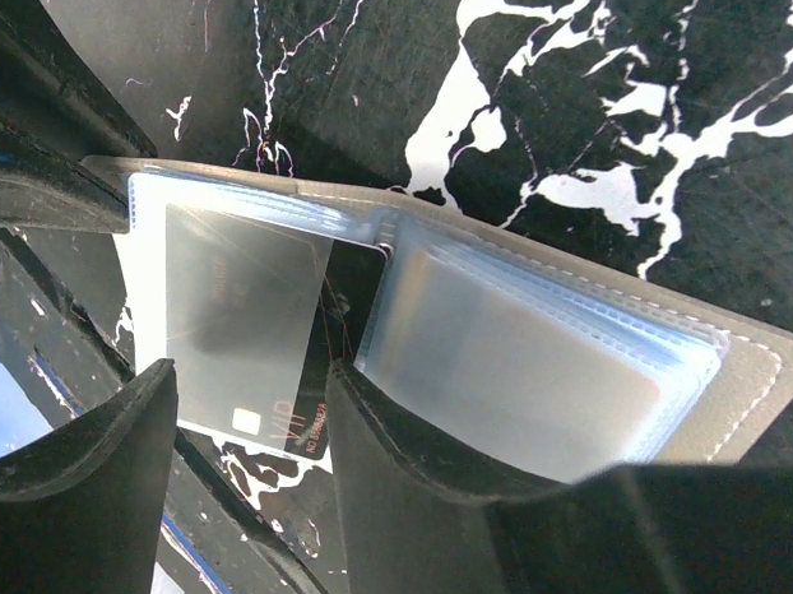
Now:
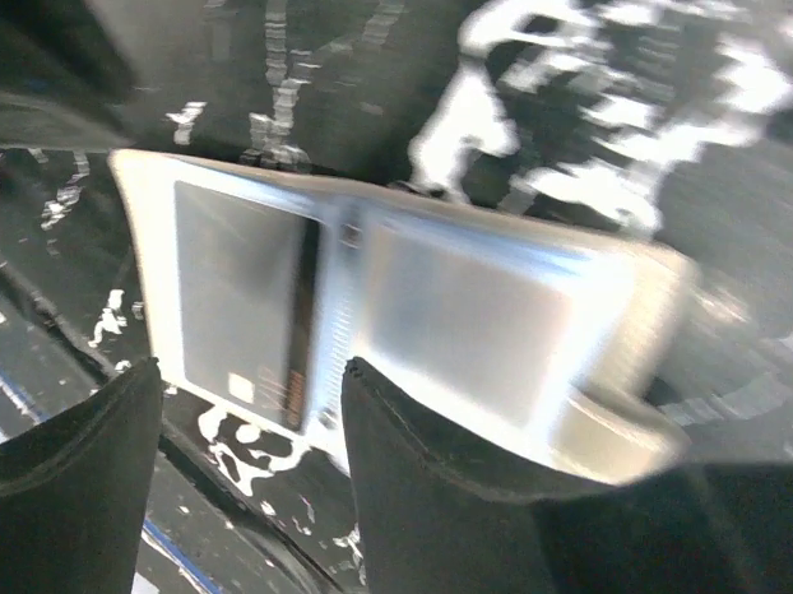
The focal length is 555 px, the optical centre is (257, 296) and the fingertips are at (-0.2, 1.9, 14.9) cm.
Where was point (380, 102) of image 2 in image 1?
[364, 92]
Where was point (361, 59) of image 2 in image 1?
[344, 44]
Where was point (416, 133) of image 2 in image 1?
[404, 126]
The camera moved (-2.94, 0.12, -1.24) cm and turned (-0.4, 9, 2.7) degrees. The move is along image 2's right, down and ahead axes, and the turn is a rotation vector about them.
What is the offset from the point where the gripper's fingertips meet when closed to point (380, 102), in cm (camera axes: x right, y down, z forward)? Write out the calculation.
Same point in image 1: (364, 92)
Lens distortion: small
With the camera's turn undone = (364, 92) rotated by (0.4, -9, -2.7) degrees = (266, 88)
Parallax in x = 266 - 380 = -114 px
Pixels from centre = 266 - 257 = 9 px
Depth = (focal length · move right - pixels from centre · move ahead) / parallax = (555 · (-2.94) - 9 · (-1.24)) / (-114) = (-1631.7 - (-11.16)) / (-114) = -1620.54 / (-114) = 14.2 cm
Right of the camera = (x - centre x) · depth / focal length = (380 - 257) · 14.2 / 555 = 3.1 cm
Down from the camera = (y - centre y) · depth / focal length = (102 - 296) · 14.2 / 555 = -5.0 cm
From the fingertips = (right, down, depth) - fingertips = (3.1, -5.0, 14.2) - (-0.2, 1.9, 14.9) = (3.3, -6.9, -0.7) cm
Is that point where the fingertips would close? no
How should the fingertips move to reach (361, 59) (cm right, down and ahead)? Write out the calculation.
Same point in image 1: (344, 44)
Lens distortion: small
With the camera's turn undone = (344, 44) rotated by (0.4, -9, -2.7) degrees = (244, 40)
Parallax in x = 244 - 361 = -117 px
Pixels from centre = 244 - 257 = -13 px
Depth = (focal length · move right - pixels from centre · move ahead) / parallax = (555 · (-2.94) - (-13) · (-1.24)) / (-117) = (-1631.7 - 16.12) / (-117) = -1647.82 / (-117) = 14.1 cm
Right of the camera = (x - centre x) · depth / focal length = (361 - 257) · 14.1 / 555 = 2.6 cm
Down from the camera = (y - centre y) · depth / focal length = (59 - 296) · 14.1 / 555 = -6.0 cm
From the fingertips = (right, down, depth) - fingertips = (2.6, -6.0, 14.1) - (-0.2, 1.9, 14.9) = (2.8, -7.9, -0.8) cm
Is that point where the fingertips would close? no
